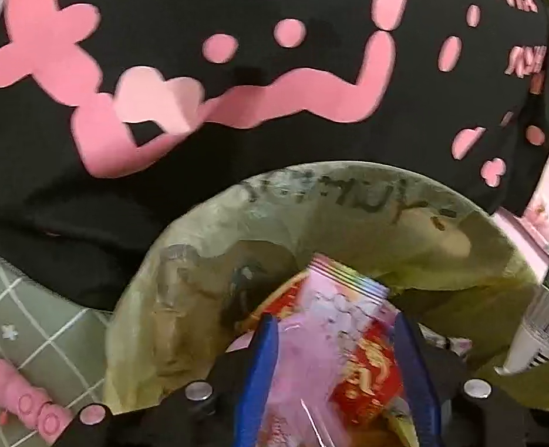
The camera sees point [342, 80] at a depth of 25.0 cm.
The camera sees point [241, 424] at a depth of 7.1 cm.
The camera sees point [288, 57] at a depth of 21.7 cm.
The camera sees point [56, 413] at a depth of 19.8 cm.
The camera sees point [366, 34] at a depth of 23.8 cm.
